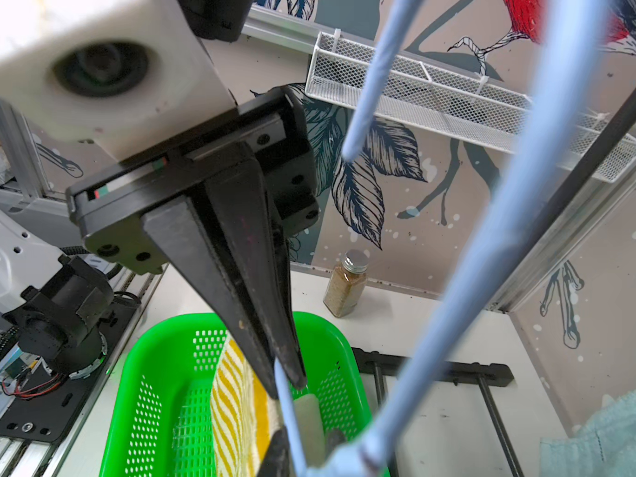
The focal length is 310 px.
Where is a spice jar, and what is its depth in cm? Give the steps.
Position in the image: (343, 284)
Edges: (330, 277), (364, 287)
Apparent span = √((364 − 330)² + (287 − 277)²) = 35 px
Physical span ≈ 6.1 cm
Depth = focal length × physical span / apparent span = 310 × 6.1 / 35 = 54.0 cm
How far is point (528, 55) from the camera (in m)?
0.448
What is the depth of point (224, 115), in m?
0.127
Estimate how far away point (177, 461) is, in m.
0.370
